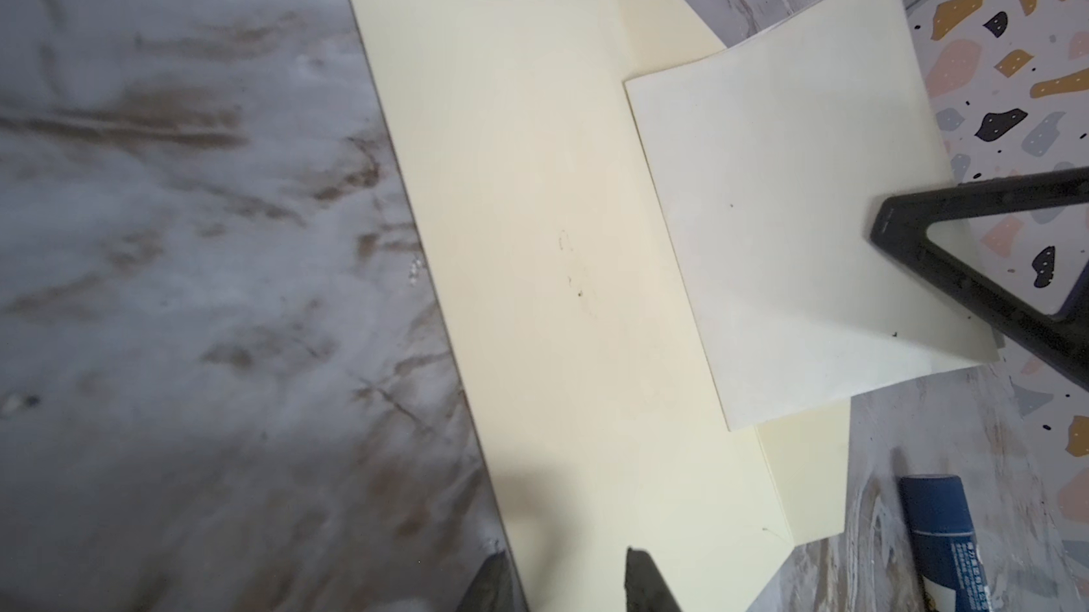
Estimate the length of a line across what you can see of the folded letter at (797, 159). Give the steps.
Real size ≈ 12.9 cm
Edge pixels: (760, 33), (867, 390)
Apparent size = √((867 - 760)² + (390 - 33)²) = 373 px
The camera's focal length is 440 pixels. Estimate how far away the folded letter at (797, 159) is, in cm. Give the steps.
Distance from the camera = focal length × real size / apparent size = 440 × 12.9 / 373 = 15.2 cm
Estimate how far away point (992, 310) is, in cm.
13.9
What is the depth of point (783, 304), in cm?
16.3
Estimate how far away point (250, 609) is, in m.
0.07
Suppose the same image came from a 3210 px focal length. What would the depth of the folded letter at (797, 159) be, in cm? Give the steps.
Distance from the camera = focal length × real size / apparent size = 3210 × 12.9 / 373 = 111.0 cm
